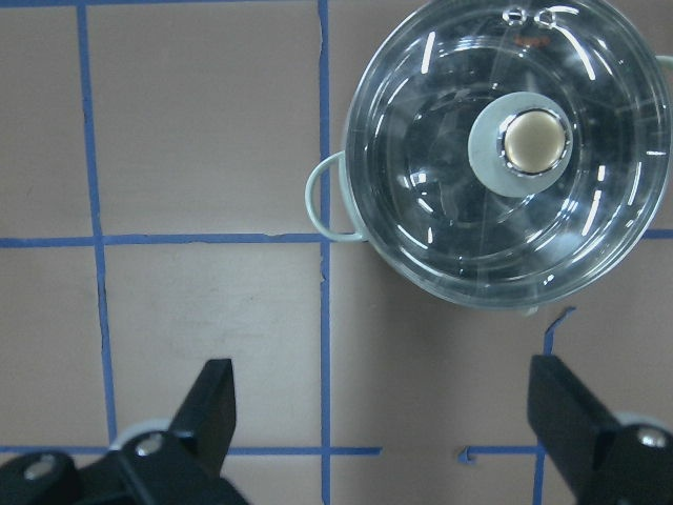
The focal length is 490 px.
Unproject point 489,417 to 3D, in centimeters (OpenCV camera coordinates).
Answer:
(15.7, 18.1, 53.5)

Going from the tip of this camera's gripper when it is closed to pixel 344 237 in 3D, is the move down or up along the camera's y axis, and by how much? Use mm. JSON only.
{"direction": "up", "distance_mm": 49}

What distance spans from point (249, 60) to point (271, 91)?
36 millimetres

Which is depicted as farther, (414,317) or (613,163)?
(414,317)

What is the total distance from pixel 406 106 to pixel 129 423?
1.460 ft

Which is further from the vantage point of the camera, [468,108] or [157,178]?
[157,178]

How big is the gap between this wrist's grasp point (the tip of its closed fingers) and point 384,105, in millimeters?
274

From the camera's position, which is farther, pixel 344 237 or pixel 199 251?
pixel 199 251

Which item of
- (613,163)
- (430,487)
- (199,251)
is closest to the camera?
(613,163)

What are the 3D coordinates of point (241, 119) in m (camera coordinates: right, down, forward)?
(-0.104, -0.132, 0.493)

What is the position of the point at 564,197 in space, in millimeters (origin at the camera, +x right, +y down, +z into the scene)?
(189, -46, 425)

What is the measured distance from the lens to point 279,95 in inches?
19.26

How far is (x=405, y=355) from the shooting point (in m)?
0.527

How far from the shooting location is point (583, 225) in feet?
1.311

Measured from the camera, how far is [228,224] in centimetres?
50.9

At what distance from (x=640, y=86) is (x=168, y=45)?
41.7cm

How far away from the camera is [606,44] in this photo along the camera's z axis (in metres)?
0.354

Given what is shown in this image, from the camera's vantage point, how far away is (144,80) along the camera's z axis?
1.603 feet

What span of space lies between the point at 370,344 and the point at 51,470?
0.446 metres

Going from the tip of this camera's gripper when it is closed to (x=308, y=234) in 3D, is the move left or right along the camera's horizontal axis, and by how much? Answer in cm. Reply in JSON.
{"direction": "left", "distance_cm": 4.9}

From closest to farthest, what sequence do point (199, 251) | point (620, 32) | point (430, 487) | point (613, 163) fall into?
point (620, 32) → point (613, 163) → point (199, 251) → point (430, 487)

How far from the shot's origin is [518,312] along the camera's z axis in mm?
518

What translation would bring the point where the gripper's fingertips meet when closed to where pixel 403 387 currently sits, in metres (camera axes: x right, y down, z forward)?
(0.051, 0.109, 0.373)

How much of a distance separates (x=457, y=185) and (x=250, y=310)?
9.78 inches

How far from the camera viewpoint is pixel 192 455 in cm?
10.7

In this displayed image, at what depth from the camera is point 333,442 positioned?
542 millimetres

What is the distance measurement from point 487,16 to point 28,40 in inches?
17.21
